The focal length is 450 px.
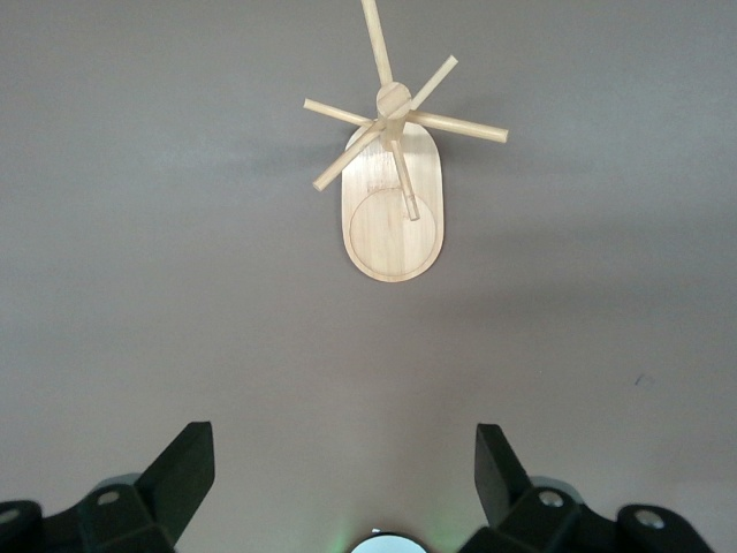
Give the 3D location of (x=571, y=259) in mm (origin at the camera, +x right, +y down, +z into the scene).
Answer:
(278, -30, 620)

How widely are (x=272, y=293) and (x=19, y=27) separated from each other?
0.471 m

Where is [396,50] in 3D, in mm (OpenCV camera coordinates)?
(32, -298, 572)

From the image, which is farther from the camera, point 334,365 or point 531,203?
point 334,365

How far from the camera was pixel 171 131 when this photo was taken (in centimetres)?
59.8

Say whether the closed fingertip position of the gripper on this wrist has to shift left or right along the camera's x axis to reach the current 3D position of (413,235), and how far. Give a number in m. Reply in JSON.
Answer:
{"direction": "right", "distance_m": 0.067}

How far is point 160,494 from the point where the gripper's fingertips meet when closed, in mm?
67

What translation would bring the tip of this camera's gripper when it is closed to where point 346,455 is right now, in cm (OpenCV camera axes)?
(-3.0, 20.7, 52.5)

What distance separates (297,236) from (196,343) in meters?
0.222

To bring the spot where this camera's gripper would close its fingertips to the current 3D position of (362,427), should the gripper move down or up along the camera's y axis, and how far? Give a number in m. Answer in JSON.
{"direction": "down", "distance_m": 0.161}

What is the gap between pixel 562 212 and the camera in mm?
608

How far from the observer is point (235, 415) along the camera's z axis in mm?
680

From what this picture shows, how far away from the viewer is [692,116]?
579 mm

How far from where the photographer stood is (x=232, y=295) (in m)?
0.641

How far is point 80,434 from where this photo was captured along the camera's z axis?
2.270 ft

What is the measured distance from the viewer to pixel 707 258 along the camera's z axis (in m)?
0.615

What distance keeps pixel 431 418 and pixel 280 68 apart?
53.6 cm

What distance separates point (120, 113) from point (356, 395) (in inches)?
20.14

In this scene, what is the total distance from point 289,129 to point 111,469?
59.7 centimetres

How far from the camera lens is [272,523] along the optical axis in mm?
718

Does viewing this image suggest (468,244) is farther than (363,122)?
Yes

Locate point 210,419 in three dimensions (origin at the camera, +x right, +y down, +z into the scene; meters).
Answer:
(-0.249, 0.212, 0.682)

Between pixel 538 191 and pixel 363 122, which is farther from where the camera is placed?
pixel 538 191

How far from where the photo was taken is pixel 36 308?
25.65 inches

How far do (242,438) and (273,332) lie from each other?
0.594 feet
